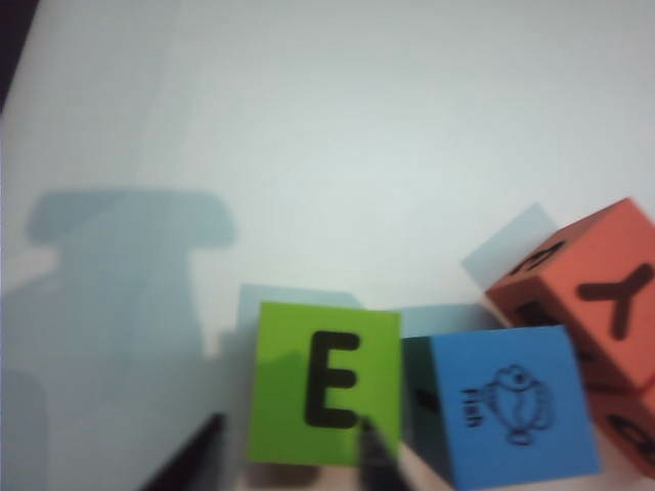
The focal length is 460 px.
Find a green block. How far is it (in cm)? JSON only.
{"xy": [349, 347], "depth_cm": 15.8}
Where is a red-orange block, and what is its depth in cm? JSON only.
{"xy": [587, 280], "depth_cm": 16.9}
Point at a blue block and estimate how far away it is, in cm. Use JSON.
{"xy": [513, 421], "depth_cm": 15.6}
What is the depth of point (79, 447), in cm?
19.1
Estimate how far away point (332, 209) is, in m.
0.222
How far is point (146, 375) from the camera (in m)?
0.199
